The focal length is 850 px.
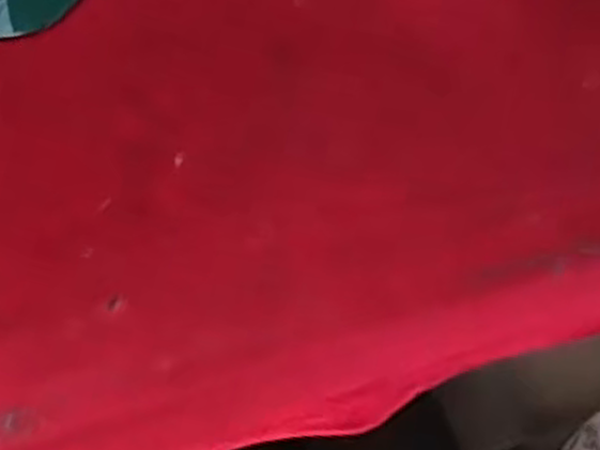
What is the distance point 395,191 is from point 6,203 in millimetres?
169

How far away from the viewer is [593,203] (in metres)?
0.342

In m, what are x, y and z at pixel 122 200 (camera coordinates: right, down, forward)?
(-0.076, -0.011, 0.365)

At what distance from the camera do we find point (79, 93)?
394mm

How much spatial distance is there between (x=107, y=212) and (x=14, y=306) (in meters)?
0.053

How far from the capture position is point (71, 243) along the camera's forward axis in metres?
0.359

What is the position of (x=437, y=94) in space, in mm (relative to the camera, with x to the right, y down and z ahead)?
(62, -58, 374)

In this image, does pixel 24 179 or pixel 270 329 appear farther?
pixel 24 179

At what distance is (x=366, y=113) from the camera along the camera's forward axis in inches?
14.70

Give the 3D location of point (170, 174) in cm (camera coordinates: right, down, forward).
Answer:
(-5.6, -2.2, 36.8)

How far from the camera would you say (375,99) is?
376 millimetres

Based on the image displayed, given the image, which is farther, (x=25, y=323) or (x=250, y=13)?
(x=250, y=13)

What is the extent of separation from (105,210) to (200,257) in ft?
0.161

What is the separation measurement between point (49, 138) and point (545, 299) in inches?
9.05

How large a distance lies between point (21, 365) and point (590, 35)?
28.1 centimetres

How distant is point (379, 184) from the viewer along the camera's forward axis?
0.358 m

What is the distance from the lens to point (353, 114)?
373mm

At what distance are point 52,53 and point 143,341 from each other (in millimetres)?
156

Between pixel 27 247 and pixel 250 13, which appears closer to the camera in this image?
pixel 27 247

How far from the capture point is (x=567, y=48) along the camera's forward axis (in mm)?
375

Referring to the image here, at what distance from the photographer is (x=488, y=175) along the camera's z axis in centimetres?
35.4
